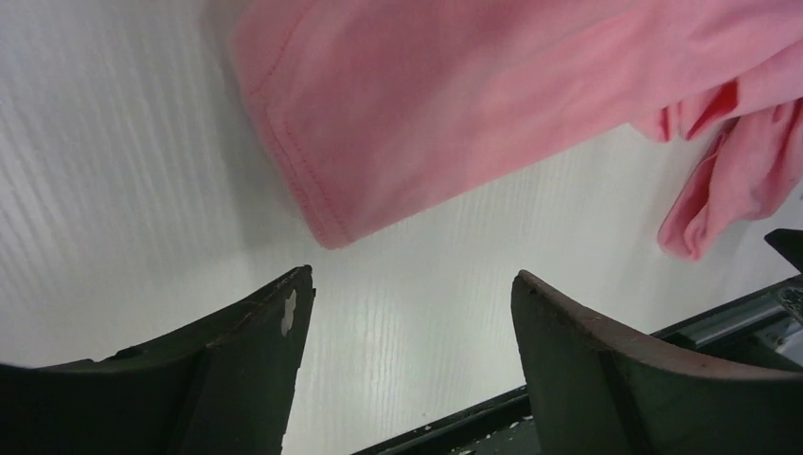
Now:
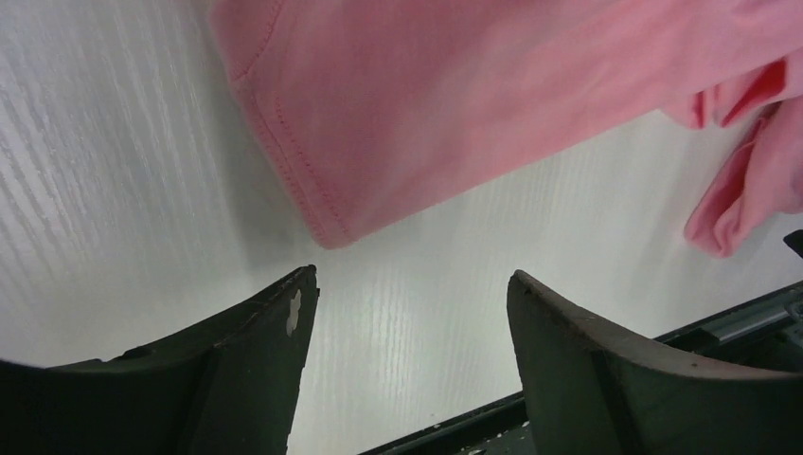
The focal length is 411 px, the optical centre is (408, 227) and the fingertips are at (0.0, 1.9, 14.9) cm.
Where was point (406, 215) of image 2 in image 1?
[401, 218]
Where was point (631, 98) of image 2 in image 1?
[601, 112]
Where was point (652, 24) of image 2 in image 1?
[617, 47]
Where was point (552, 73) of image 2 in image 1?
[530, 91]
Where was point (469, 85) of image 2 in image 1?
[455, 101]
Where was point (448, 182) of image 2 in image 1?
[440, 188]
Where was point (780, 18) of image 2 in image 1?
[729, 44]
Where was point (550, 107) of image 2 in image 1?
[529, 120]
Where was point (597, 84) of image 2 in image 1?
[569, 100]
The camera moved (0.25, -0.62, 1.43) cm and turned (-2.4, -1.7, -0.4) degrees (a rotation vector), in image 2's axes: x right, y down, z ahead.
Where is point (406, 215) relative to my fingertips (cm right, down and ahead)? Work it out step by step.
Match in image 1: (401, 218)
Lens distortion: small
Corrected for the turn = (401, 218) rotated by (2.4, 1.7, 0.4) degrees = (413, 201)
Parallax in y = 201 - 215 = -14 px
Pixels from centre = 201 - 227 = -26 px
Depth = (focal length · move down - pixels from centre · move ahead) / parallax = (411 · (-0.62) - (-26) · 1.43) / (-14) = (-254.82 - (-37.18)) / (-14) = -217.64 / (-14) = 15.5 cm
Right of the camera = (x - centre x) · depth / focal length = (406 - 408) · 15.5 / 411 = -0.1 cm
Down from the camera = (y - centre y) · depth / focal length = (215 - 227) · 15.5 / 411 = -0.5 cm
Offset = (right, down, depth) - fingertips = (-0.1, -0.5, 15.5) - (0.0, 1.9, 14.9) = (-0.1, -2.4, 0.6) cm
Would closing now pinch that exact spot? no
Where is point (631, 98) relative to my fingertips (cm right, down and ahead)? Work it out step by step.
Match in image 1: (601, 112)
Lens distortion: small
Corrected for the turn = (601, 112) rotated by (2.4, 1.7, 0.4) degrees = (620, 93)
Parallax in x = 620 - 631 = -11 px
Pixels from centre = 620 - 408 = 212 px
Depth = (focal length · move right - pixels from centre · move ahead) / parallax = (411 · 0.25 - 212 · 1.43) / (-11) = (102.75 - 303.16) / (-11) = -200.41 / (-11) = 18.2 cm
Right of the camera ≈ 10.0 cm
Down from the camera ≈ -5.8 cm
Offset = (right, down, depth) - fingertips = (10.0, -5.8, 18.2) - (0.0, 1.9, 14.9) = (10.0, -7.7, 3.3) cm
Would closing now pinch that exact spot? no
